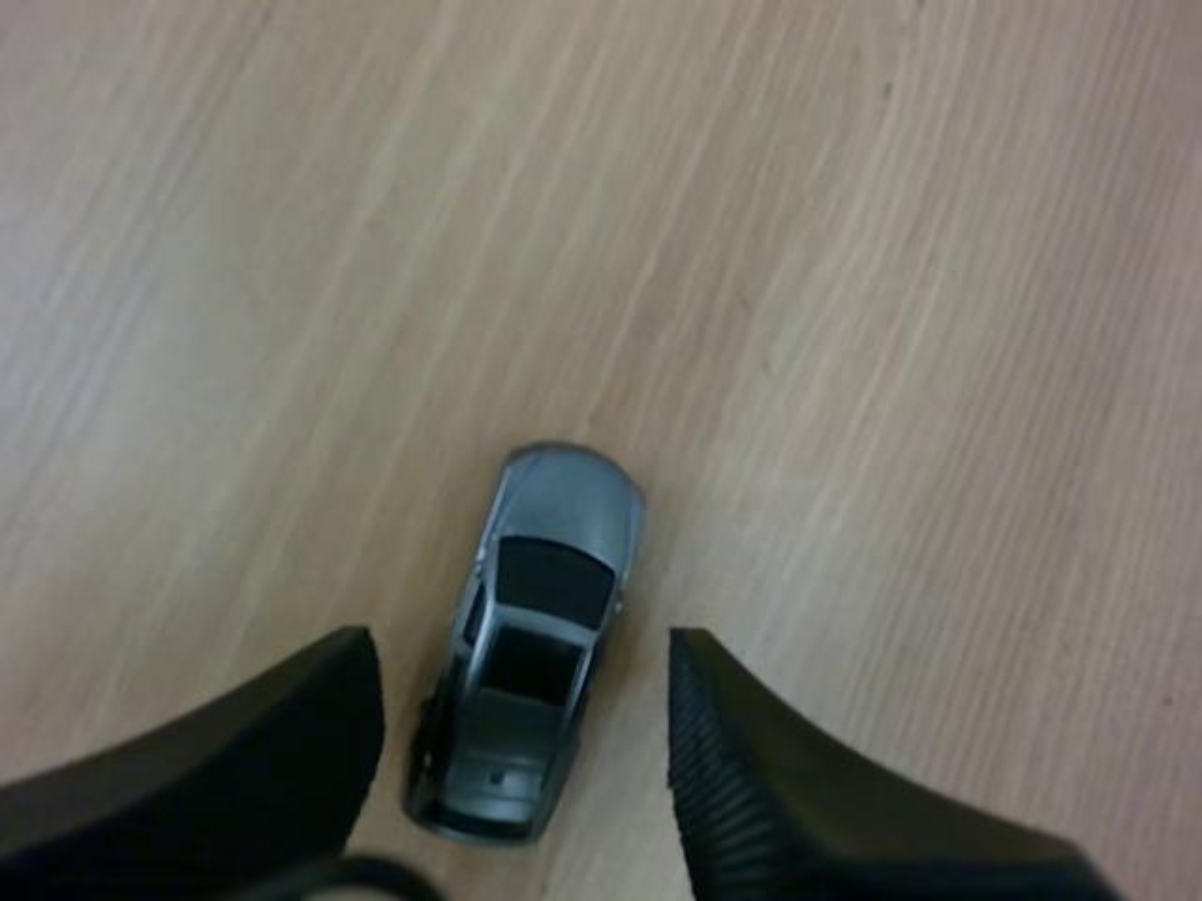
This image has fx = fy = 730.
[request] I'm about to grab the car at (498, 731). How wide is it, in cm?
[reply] 2.4 centimetres
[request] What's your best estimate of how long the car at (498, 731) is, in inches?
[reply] 2.6 inches
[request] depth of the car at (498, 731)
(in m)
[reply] 0.113 metres
